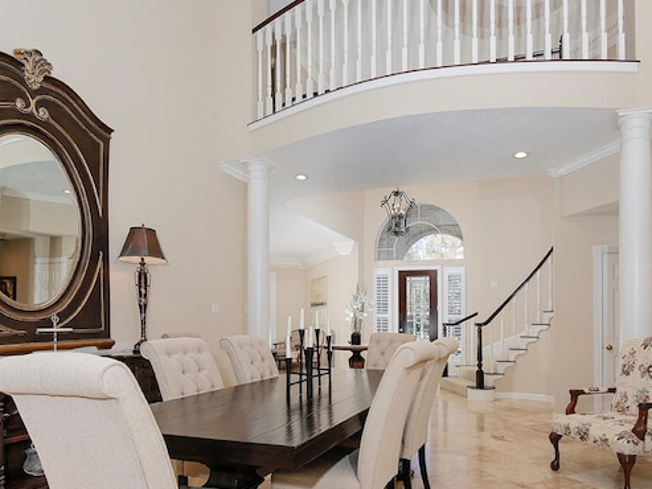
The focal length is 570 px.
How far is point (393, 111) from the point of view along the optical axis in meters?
4.59

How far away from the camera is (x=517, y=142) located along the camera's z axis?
16.5ft

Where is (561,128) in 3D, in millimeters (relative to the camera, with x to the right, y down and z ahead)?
(1991, -977, 4740)

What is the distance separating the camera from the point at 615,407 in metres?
4.26

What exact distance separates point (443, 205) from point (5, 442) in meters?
7.95

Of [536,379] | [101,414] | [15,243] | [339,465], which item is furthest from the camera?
[536,379]

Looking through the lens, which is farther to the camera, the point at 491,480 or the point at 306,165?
the point at 306,165

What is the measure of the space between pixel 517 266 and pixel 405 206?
2095mm

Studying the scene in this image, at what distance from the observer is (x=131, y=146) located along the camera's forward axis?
4736 millimetres

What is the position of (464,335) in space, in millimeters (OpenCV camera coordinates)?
(2289, 1492, 9212)

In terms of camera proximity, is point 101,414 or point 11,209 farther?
point 11,209

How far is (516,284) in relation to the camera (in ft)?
28.5

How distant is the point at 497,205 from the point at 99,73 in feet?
20.5

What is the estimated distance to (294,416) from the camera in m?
2.50

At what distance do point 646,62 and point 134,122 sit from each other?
4083mm

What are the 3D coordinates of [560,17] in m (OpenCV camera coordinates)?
(2.76, -2.67, 6.64)

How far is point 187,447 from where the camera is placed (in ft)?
6.93

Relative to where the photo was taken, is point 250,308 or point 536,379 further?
point 536,379

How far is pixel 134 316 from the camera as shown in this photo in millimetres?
4665

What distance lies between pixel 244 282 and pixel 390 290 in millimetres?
4794

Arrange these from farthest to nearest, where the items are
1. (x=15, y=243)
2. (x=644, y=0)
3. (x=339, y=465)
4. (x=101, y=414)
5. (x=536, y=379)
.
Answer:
(x=536, y=379) → (x=644, y=0) → (x=15, y=243) → (x=339, y=465) → (x=101, y=414)

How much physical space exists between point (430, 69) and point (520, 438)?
11.1ft

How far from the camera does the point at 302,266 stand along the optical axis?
12600mm
